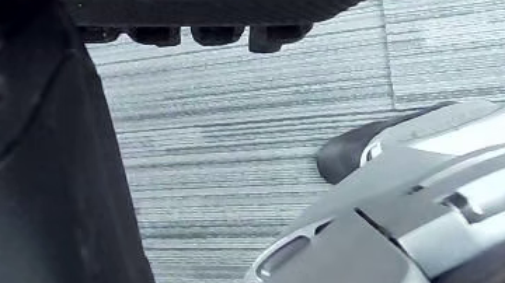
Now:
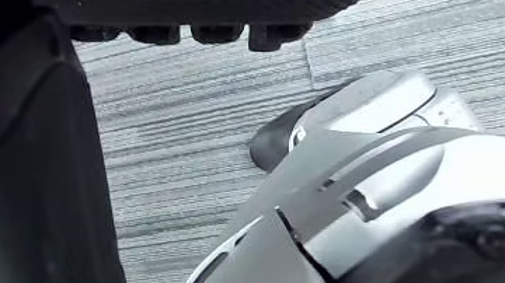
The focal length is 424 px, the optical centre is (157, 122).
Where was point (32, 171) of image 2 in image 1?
on the gripper
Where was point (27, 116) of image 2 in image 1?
on the gripper
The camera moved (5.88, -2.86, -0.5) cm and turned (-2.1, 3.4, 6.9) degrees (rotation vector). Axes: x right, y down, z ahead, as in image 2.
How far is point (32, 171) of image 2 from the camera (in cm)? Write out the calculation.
Match in image 1: it moves with the camera, so can't triangulate
Depth ≈ 5.0 cm
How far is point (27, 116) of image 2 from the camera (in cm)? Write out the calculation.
Match in image 1: it moves with the camera, so can't triangulate
Depth ≈ 5.1 cm
